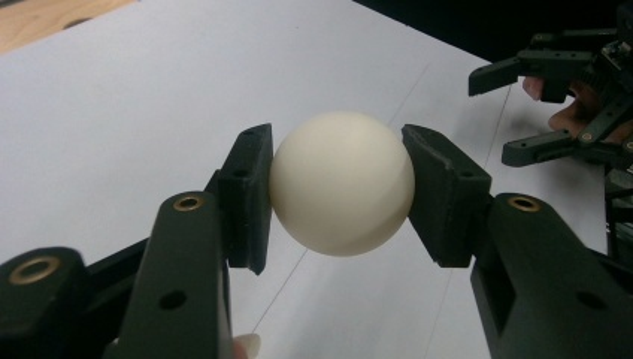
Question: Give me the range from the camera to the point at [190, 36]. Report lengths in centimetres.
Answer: Estimated at 32.5 centimetres.

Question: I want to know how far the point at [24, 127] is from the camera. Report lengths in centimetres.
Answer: Estimated at 23.0 centimetres.

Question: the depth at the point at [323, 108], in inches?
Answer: Its depth is about 11.7 inches.

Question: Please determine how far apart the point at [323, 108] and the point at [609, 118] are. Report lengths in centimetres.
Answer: My estimate is 20.9 centimetres.

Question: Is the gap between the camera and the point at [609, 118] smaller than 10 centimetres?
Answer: no

